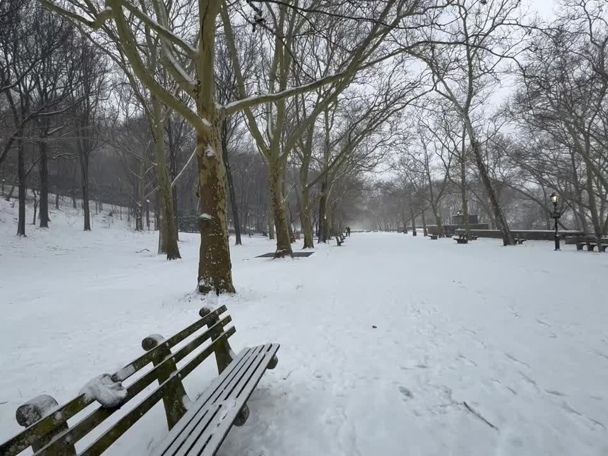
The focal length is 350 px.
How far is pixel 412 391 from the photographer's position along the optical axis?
124 inches

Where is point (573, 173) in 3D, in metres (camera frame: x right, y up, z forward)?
(17.05, 3.46, 23.83)

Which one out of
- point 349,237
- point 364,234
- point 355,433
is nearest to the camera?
point 355,433

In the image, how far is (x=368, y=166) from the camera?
2585cm

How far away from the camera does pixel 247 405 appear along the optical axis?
113 inches

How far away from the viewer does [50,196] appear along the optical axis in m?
37.2

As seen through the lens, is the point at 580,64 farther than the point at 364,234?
No

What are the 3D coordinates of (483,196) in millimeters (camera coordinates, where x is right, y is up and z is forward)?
(20826, 3767, 42906)

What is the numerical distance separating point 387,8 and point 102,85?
46.9ft

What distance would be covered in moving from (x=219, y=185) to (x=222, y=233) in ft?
3.02

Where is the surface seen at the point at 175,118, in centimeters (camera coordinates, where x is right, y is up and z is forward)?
(-772, 659, 2037)

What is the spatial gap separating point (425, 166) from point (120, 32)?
34.6 meters

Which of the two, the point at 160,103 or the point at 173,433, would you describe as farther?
the point at 160,103

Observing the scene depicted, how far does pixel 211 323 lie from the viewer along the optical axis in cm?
315

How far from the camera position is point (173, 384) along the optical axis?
84.8 inches

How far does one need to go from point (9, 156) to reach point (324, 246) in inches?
984

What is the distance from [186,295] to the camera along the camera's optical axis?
663cm

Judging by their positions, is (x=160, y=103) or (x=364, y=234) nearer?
(x=160, y=103)

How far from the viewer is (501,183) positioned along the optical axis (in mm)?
28752

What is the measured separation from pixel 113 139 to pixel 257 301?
17.8 metres

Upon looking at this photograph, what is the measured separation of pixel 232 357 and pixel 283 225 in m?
10.7

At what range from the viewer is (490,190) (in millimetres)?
21258

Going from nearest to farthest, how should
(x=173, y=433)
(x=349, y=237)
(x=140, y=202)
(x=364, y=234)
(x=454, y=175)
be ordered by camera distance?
1. (x=173, y=433)
2. (x=140, y=202)
3. (x=454, y=175)
4. (x=349, y=237)
5. (x=364, y=234)
